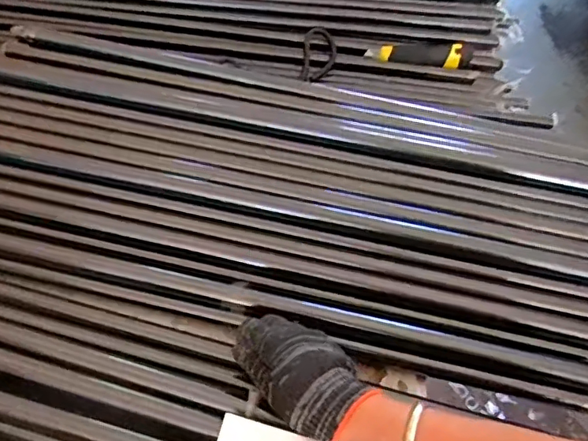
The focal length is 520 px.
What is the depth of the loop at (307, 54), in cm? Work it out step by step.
Edges: (320, 26), (314, 82)
Physical size ≈ 8.6 cm
Size in pixels = sqrt((320 - 314)^2 + (82 - 26)^2) = 56 px
Depth = focal length * physical size / size in pixels = 520 * 8.6 / 56 = 79.9 cm
